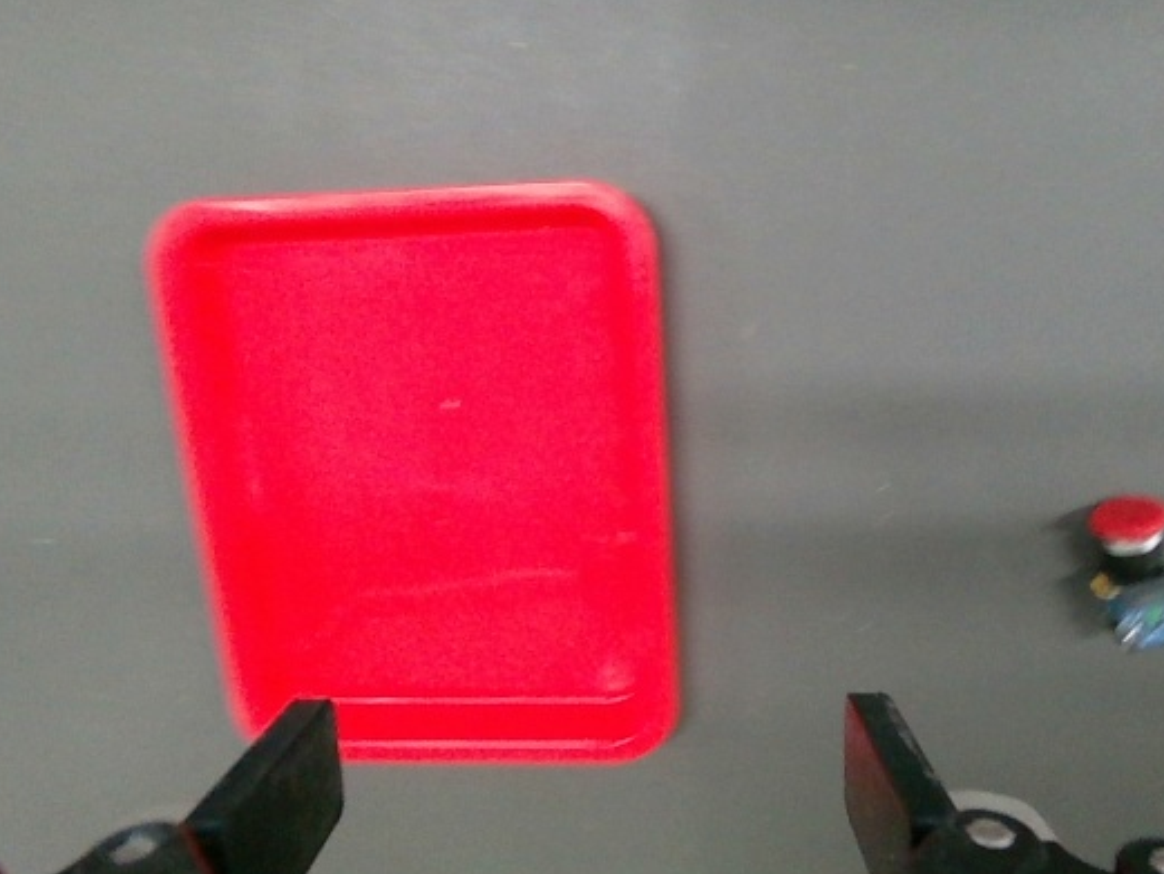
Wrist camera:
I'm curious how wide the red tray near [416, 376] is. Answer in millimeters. Approximately 269 mm
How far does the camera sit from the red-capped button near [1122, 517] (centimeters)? Approximately 46.2 cm
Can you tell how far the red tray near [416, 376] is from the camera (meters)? Approximately 0.484 m
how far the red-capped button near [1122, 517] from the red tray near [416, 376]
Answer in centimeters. Approximately 39.3 cm
